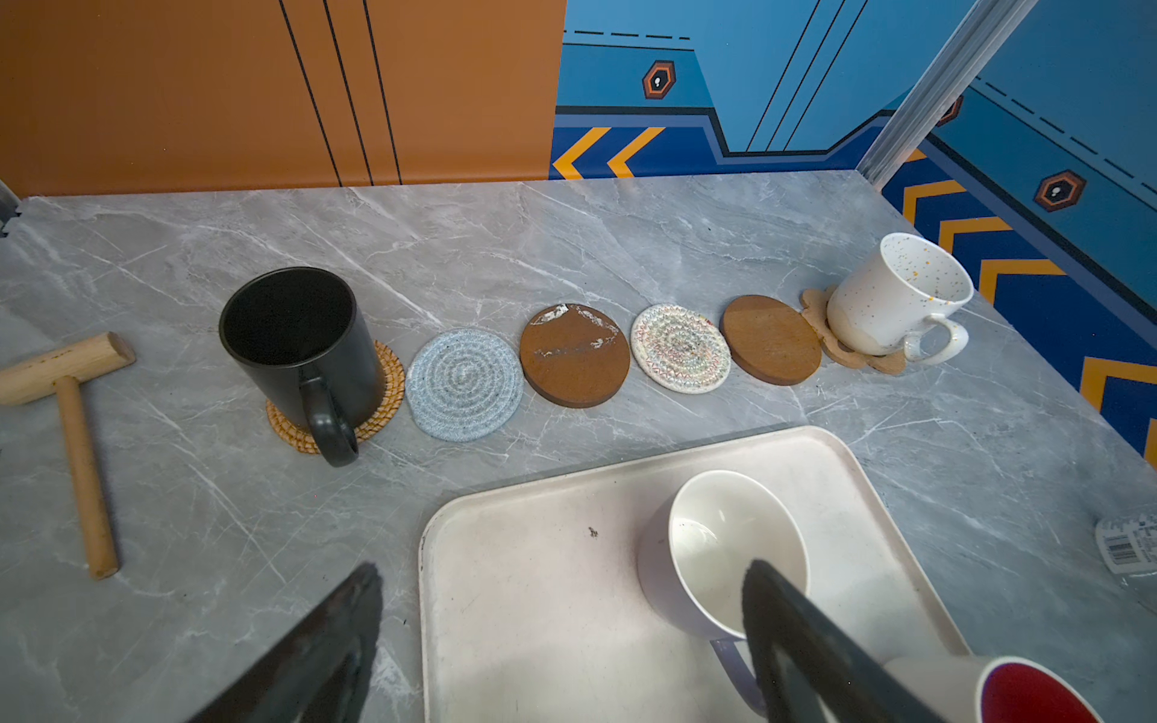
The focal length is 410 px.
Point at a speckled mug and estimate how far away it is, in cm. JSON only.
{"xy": [901, 294], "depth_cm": 38.3}
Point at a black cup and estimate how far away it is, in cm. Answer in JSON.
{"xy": [294, 335], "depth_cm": 32.3}
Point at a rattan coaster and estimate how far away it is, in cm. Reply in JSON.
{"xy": [287, 432], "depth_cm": 32.4}
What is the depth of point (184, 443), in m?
0.314
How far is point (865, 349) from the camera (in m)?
0.438
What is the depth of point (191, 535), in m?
0.283
